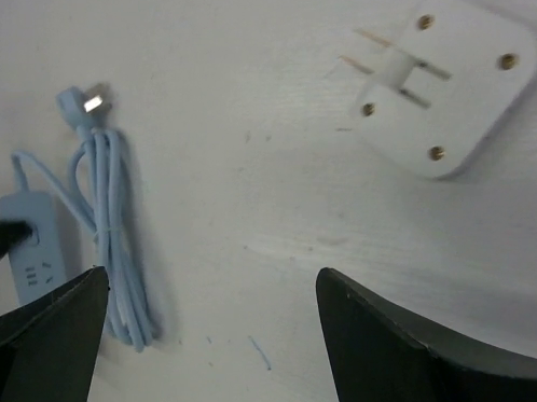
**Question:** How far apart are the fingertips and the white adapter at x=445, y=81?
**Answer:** Approx. 12.2 centimeters.

